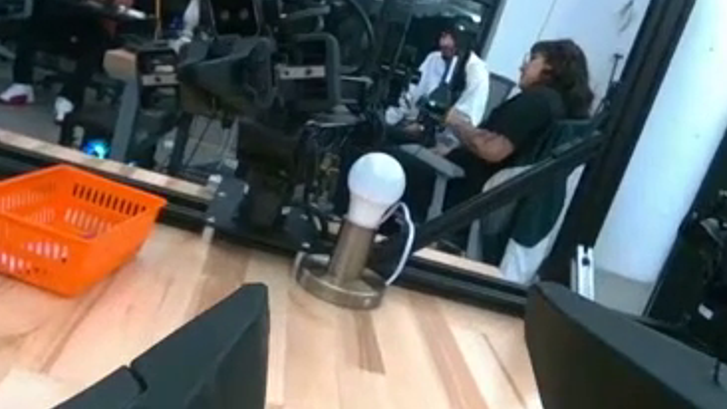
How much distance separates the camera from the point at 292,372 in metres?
0.50

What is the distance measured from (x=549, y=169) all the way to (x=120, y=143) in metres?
1.55

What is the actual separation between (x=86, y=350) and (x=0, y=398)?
0.07 m

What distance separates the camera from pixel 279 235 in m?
0.72

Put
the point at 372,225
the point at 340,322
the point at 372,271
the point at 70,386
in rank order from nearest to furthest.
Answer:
the point at 70,386 < the point at 340,322 < the point at 372,225 < the point at 372,271

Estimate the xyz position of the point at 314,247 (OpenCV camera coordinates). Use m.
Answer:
(-0.055, 0.048, 0.720)

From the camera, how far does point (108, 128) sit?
2456 millimetres

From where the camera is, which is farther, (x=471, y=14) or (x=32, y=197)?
(x=471, y=14)

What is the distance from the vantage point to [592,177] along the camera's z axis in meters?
0.74

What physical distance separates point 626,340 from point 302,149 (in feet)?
2.02

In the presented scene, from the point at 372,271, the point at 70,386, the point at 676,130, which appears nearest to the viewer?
the point at 70,386

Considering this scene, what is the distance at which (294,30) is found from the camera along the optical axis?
1.970 feet

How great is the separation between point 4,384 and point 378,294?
0.38 metres

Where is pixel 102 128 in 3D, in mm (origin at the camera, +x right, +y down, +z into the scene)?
(-1012, -296, 2461)

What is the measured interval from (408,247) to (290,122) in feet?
0.62

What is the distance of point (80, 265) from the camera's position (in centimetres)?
48.1

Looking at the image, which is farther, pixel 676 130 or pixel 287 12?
pixel 676 130

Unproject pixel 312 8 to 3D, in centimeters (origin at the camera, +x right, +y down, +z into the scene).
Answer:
(-4.9, -18.6, 61.2)

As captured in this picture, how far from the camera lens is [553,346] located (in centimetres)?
9.8

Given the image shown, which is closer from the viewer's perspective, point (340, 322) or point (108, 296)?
point (108, 296)

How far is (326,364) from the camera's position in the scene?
0.53 meters

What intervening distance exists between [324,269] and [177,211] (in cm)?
17.9

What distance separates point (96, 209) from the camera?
2.024ft
